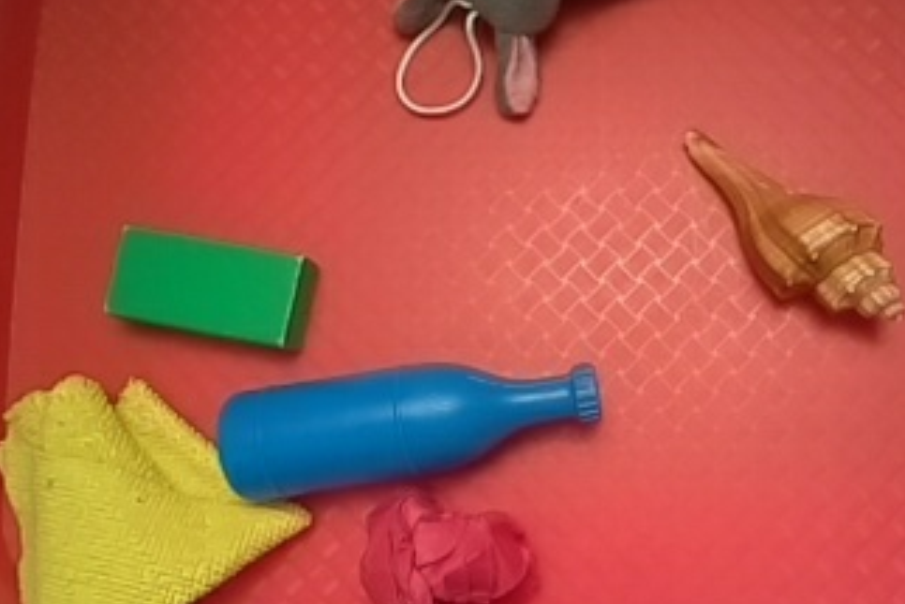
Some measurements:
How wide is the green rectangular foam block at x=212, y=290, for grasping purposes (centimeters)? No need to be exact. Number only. 3
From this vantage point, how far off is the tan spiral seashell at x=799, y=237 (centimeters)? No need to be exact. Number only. 30
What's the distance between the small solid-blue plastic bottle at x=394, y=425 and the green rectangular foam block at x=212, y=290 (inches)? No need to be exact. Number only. 3
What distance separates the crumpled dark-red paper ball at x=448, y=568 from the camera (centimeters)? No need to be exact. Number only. 28
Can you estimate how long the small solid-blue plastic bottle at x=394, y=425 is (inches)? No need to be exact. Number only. 5
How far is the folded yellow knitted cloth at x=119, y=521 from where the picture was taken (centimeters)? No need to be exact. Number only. 30
